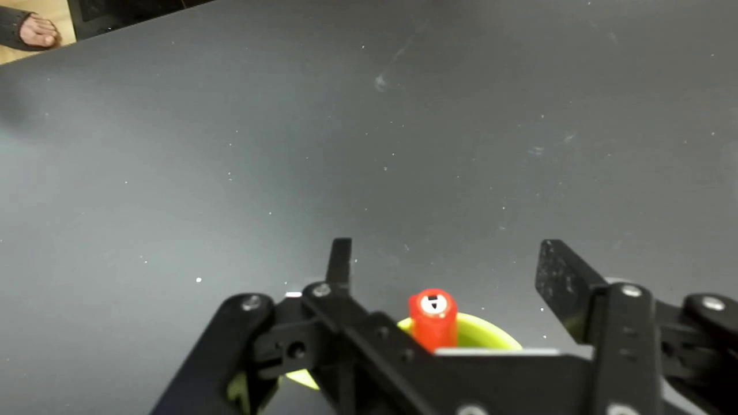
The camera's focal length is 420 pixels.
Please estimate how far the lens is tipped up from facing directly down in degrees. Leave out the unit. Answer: 19
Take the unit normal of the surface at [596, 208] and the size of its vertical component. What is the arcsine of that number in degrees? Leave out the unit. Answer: 90
